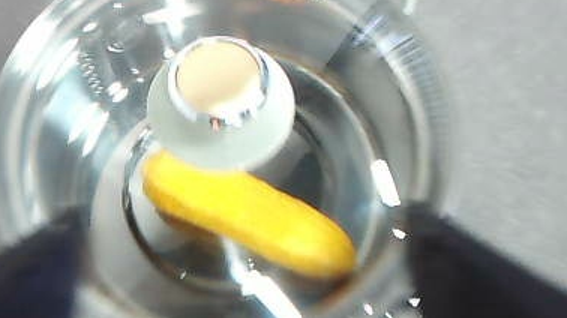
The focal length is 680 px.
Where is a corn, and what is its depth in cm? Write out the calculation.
Position in the image: (248, 216)
Edge pixels: (141, 168), (354, 258)
Size in pixels = sqrt((354 - 141)^2 + (258 - 168)^2) = 231 px
Real size: about 13.1 cm
Distance = focal length * real size / size in pixels = 680 * 13.1 / 231 = 38.6 cm
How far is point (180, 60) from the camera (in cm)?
30.7
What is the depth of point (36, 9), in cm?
55.0
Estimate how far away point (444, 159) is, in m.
0.35
